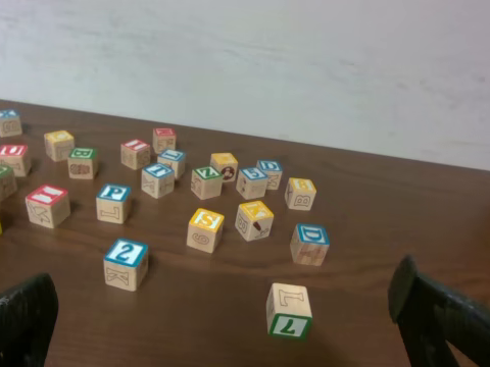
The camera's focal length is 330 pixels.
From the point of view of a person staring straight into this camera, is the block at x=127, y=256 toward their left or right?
right
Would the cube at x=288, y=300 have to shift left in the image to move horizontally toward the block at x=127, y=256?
yes
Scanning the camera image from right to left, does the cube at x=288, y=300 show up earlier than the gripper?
yes
